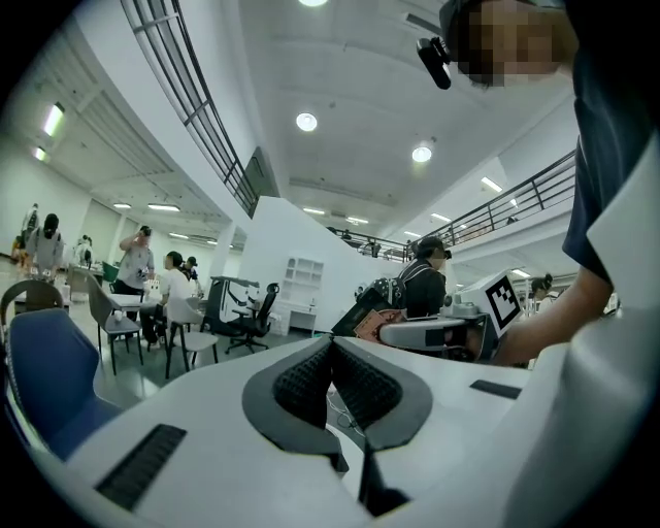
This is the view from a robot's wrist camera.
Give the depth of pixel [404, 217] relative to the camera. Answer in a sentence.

The distance from the camera to pixel [404, 217] is 7.62 m.

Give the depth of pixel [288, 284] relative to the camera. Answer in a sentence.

The distance from the camera to pixel [288, 284] is 4.33 m.

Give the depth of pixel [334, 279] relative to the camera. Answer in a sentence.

The distance from the camera to pixel [334, 279] is 4.71 m.

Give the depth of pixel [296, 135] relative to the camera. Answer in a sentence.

The distance from the camera to pixel [296, 135] is 4.47 m.

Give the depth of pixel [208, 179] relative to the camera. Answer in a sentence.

The distance from the camera to pixel [208, 179] is 2.26 m.

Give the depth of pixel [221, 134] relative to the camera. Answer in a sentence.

The distance from the camera to pixel [221, 134] is 2.34 m.

